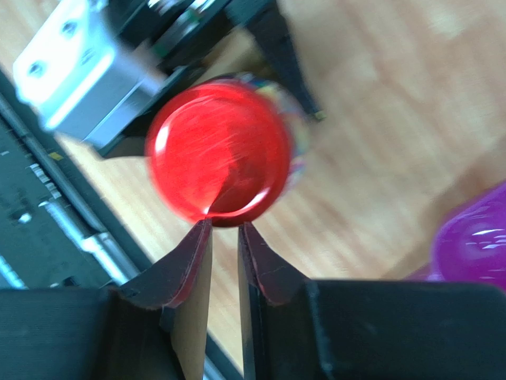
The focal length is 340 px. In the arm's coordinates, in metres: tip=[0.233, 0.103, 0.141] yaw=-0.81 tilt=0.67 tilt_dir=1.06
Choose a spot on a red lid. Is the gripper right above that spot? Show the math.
Red lid: at (217, 139)
Where the gripper would land: (222, 227)
Error right in the picture ≈ -0.001 m
Error up in the picture ≈ 0.038 m
Picture right, in the arm's axes = (cos(yaw), sin(yaw)) = (cos(-0.81), sin(-0.81)) = (0.689, -0.724)
Picture up, in the arm's axes = (-sin(yaw), cos(yaw)) = (0.724, 0.689)
Move = error right × picture right + error up × picture up = -0.001 × (0.689, -0.724) + 0.038 × (0.724, 0.689) = (0.027, 0.027) m
Target = tip + move = (0.233, 0.103) + (0.027, 0.027) = (0.260, 0.130) m
Distance to move = √(0.027² + 0.027²) = 0.038 m
Lined up (within 0.02 m)? 0.038 ≥ 0.02, so no
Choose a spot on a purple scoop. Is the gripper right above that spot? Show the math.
Purple scoop: at (498, 247)
Where the gripper would land: (222, 227)
Error right in the picture ≈ 0.163 m
Error up in the picture ≈ -0.042 m
Picture right, in the arm's axes = (cos(yaw), sin(yaw)) = (cos(-0.81), sin(-0.81)) = (0.689, -0.724)
Picture up, in the arm's axes = (-sin(yaw), cos(yaw)) = (0.724, 0.689)
Move = error right × picture right + error up × picture up = 0.163 × (0.689, -0.724) + (-0.042) × (0.724, 0.689) = (0.082, -0.147) m
Target = tip + move = (0.233, 0.103) + (0.082, -0.147) = (0.315, -0.044) m
Distance to move = √(0.082² + (-0.147)²) = 0.168 m
Lined up (within 0.02 m)? 0.168 ≥ 0.02, so no
